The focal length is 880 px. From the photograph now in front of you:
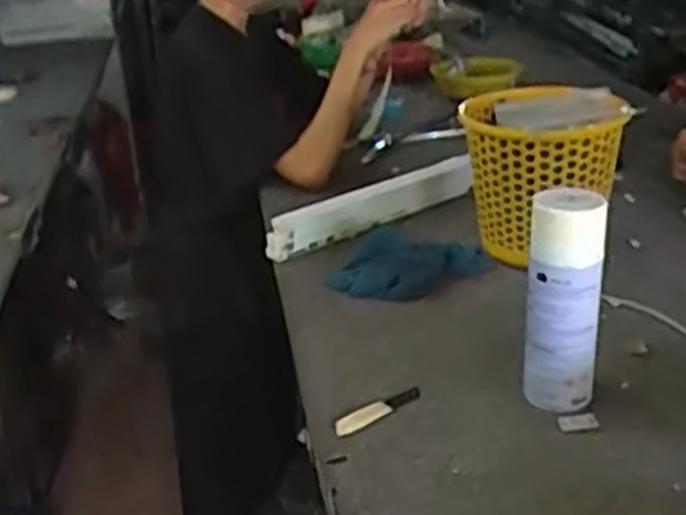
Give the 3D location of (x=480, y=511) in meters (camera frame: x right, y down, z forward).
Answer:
(0.115, 0.211, 0.733)

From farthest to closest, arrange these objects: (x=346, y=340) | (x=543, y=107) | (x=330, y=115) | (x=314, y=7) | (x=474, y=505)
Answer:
(x=314, y=7), (x=330, y=115), (x=543, y=107), (x=346, y=340), (x=474, y=505)

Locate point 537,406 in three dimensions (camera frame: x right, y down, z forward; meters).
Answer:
(0.193, 0.147, 0.872)

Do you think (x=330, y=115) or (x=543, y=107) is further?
(x=330, y=115)

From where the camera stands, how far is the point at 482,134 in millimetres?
1099

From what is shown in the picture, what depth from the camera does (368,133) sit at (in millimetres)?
1704

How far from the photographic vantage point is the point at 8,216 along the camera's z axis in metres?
1.81

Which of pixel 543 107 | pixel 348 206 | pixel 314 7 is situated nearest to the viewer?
pixel 543 107

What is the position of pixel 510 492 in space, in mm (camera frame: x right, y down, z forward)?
(141, 199, 744)

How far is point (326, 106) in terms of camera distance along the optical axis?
154.3cm

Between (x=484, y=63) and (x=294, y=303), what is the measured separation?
116.2cm

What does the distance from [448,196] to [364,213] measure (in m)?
0.15

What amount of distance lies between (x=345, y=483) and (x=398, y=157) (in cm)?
94.5

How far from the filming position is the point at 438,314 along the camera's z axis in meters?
1.08

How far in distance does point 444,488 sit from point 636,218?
752 millimetres

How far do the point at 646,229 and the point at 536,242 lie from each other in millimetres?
595

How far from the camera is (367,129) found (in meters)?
1.70

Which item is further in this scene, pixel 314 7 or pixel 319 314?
pixel 314 7

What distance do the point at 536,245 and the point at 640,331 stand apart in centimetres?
25.7

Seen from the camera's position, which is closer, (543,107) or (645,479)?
(645,479)

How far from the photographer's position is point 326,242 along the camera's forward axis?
129.4 centimetres

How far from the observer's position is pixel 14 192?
2091 millimetres

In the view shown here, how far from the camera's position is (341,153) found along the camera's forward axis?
1623mm
